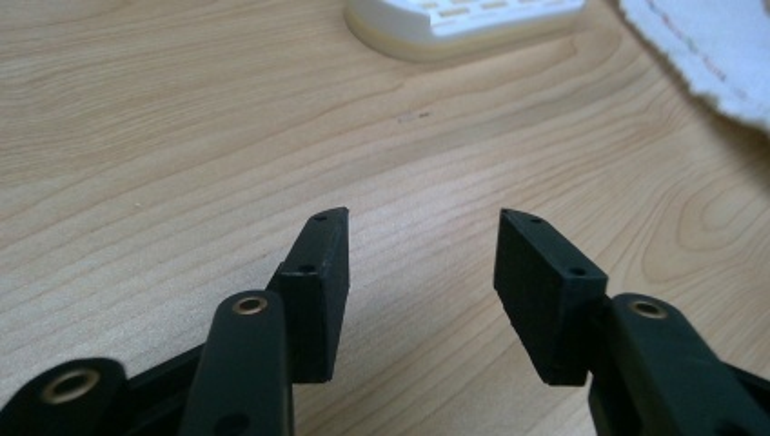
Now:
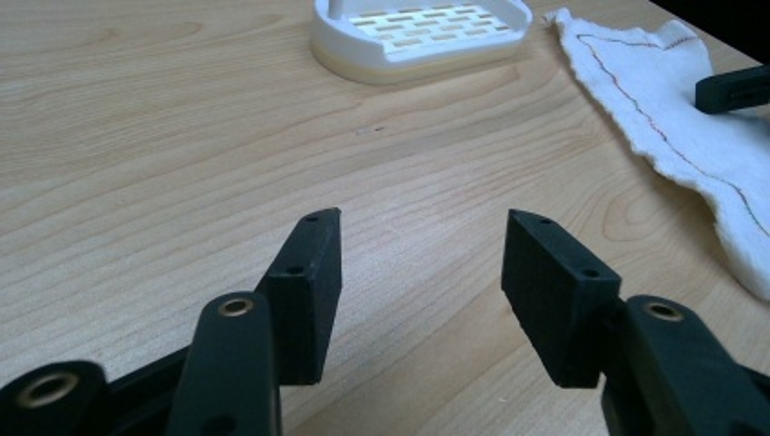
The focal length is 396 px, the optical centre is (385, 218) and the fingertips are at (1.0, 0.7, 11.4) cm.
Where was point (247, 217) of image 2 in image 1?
[281, 221]
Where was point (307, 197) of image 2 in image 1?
[347, 197]
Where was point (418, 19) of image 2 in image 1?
out of view
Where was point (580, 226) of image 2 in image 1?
[651, 232]
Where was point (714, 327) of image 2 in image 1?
out of view
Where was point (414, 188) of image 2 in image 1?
[465, 186]
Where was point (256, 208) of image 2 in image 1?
[291, 210]
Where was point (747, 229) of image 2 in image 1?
out of view
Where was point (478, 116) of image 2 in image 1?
[533, 99]
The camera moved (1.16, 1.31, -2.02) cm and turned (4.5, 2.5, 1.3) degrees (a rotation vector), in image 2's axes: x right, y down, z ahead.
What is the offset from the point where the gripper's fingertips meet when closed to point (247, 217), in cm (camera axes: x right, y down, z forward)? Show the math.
Same point in image 1: (281, 221)
Lens distortion: small
With the camera's turn undone = (281, 221) rotated by (-4.5, -2.5, -1.3) degrees = (262, 255)
Disparity in y = 255 − 217 = 38 px
Pixels from centre = 255 − 218 = 37 px
Depth = (focal length × move down − pixels from centre × move ahead) / disparity = (396 × 1.31 − 37 × (-2.02)) / 38 = (518.76 − (-74.74)) / 38 = 593.5 / 38 = 15.6 cm
Right of the camera = (x − centre x) × depth / focal length = (247 − 385) × 15.6 / 396 = -5.4 cm
Down from the camera = (y − centre y) × depth / focal length = (217 − 218) × 15.6 / 396 = 0.0 cm
From the fingertips = (right, down, depth) − fingertips = (-5.4, 0.0, 15.6) − (1.0, 0.7, 11.4) = (-6.4, -0.7, 4.2) cm
Would the fingertips close on that exact spot? no
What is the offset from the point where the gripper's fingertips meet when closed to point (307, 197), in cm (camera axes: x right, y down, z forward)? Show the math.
Same point in image 1: (347, 197)
Lens distortion: small
With the camera's turn undone = (347, 197) rotated by (-4.5, -2.5, -1.3) degrees = (329, 229)
Disparity in y = 229 − 197 = 32 px
Pixels from centre = 229 − 218 = 11 px
Depth = (focal length × move down − pixels from centre × move ahead) / disparity = (396 × 1.31 − 11 × (-2.02)) / 32 = (518.76 − (-22.22)) / 32 = 540.98 / 32 = 16.9 cm
Right of the camera = (x − centre x) × depth / focal length = (307 − 385) × 16.9 / 396 = -3.3 cm
Down from the camera = (y − centre y) × depth / focal length = (197 − 218) × 16.9 / 396 = -0.9 cm
From the fingertips = (right, down, depth) − fingertips = (-3.3, -0.9, 16.9) − (1.0, 0.7, 11.4) = (-4.3, -1.6, 5.5) cm
Would the fingertips close on that exact spot? no
